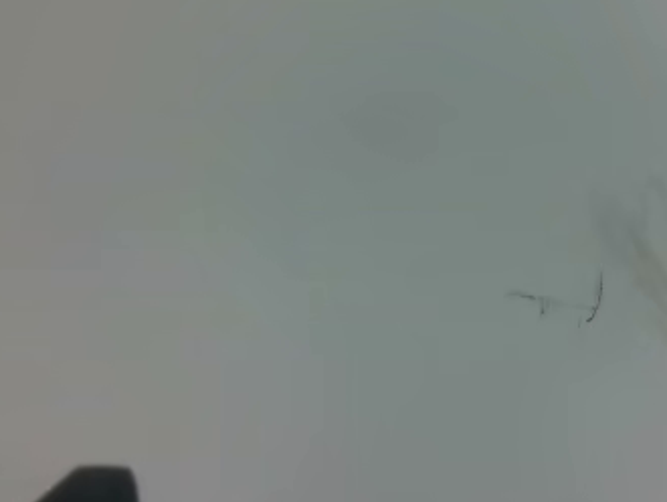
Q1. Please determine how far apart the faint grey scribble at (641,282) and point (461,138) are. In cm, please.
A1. ~7 cm

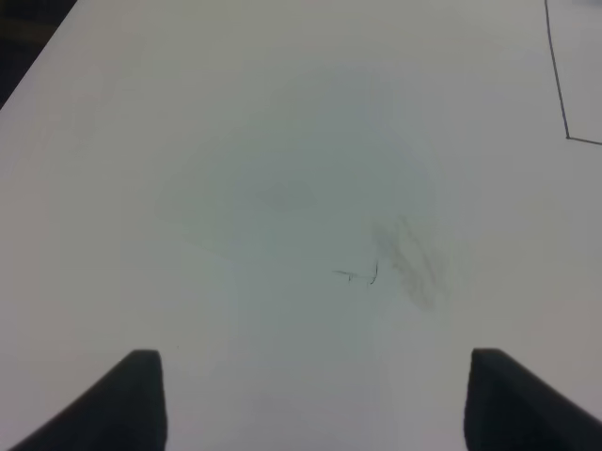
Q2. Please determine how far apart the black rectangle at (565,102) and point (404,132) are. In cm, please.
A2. ~14 cm

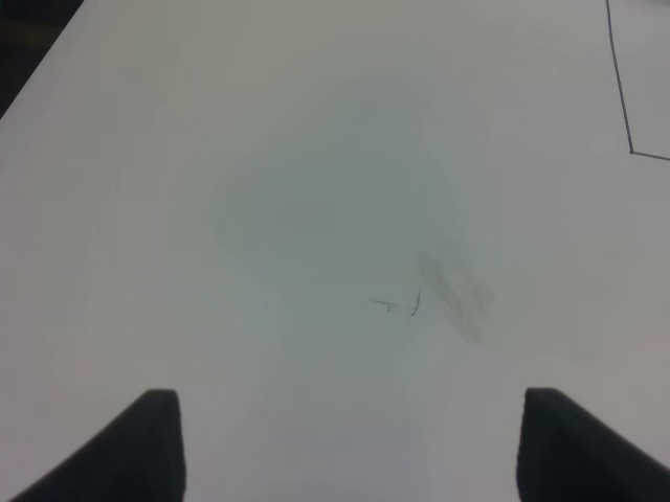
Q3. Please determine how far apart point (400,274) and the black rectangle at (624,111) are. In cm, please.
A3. ~22 cm

